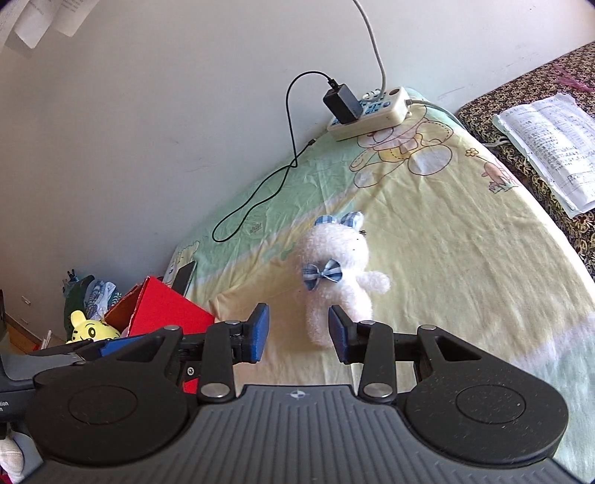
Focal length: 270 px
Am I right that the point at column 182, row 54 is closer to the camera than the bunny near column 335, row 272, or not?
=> no
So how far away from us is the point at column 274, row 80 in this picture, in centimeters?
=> approximately 52.1 centimeters
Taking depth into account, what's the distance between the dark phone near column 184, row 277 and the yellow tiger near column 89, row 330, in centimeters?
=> approximately 25.2 centimeters
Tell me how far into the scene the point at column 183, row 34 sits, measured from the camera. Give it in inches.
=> approximately 16.8 inches
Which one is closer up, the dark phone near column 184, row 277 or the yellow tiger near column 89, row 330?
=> the yellow tiger
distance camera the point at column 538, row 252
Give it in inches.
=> approximately 6.7 inches
